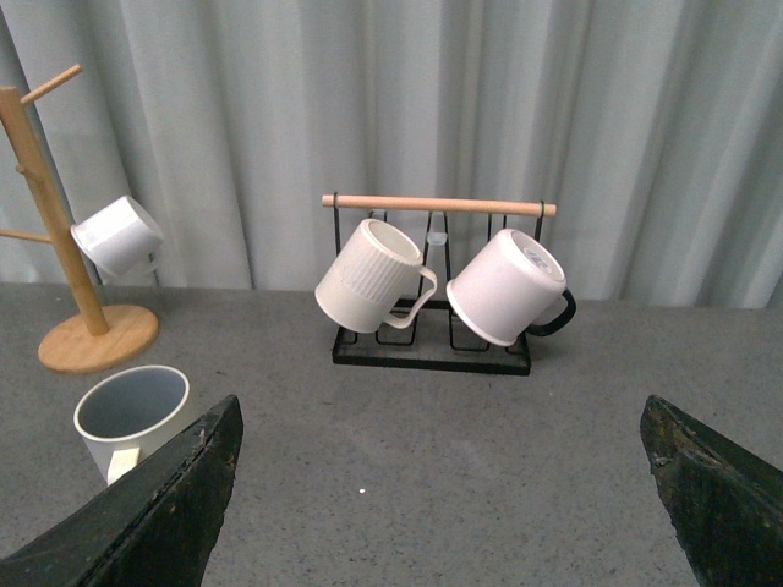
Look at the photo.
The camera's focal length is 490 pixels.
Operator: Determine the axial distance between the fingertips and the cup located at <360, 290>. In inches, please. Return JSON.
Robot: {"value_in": 13.8}
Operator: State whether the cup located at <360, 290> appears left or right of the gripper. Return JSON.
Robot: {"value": "left"}
